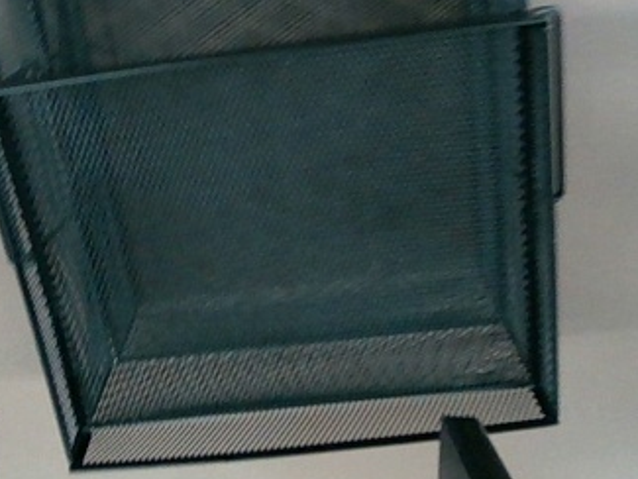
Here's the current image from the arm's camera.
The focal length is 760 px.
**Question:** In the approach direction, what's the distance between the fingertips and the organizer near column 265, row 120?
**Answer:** About 31.9 cm

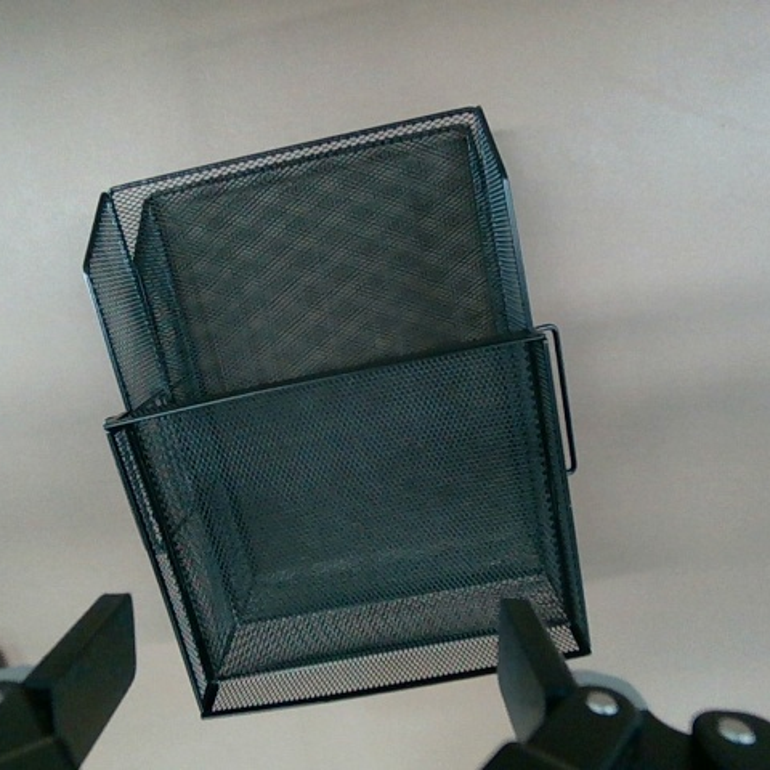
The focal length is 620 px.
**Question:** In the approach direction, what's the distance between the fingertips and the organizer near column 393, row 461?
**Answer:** About 33.2 cm

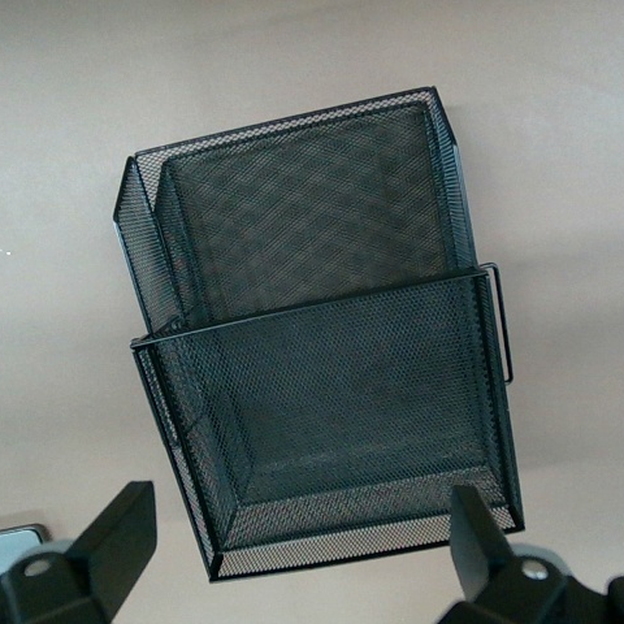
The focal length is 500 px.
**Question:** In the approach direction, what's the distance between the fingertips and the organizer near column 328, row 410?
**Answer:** About 33.7 cm

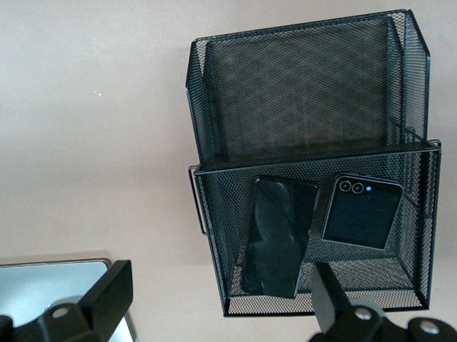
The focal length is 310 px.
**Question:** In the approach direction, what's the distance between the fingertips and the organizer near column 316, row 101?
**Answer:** About 28.4 cm

